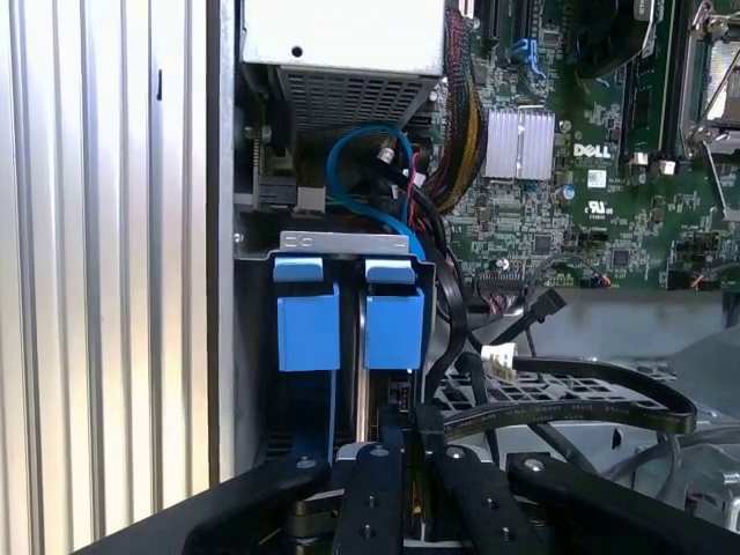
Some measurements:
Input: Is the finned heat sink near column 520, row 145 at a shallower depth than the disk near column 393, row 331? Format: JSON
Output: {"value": false}
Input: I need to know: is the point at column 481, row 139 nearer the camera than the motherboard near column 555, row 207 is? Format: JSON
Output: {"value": true}
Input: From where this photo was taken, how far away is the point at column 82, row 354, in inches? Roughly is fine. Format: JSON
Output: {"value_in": 12}
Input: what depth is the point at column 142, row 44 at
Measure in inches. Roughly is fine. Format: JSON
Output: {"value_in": 11}
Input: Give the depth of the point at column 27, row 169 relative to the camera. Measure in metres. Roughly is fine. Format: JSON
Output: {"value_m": 0.28}
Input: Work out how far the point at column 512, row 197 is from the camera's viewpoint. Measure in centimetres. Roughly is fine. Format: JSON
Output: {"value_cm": 30}
